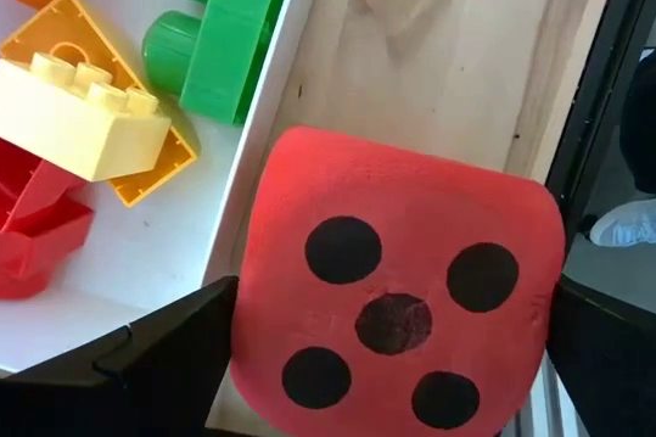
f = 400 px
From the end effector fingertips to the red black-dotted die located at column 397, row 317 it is 2.4 centimetres.
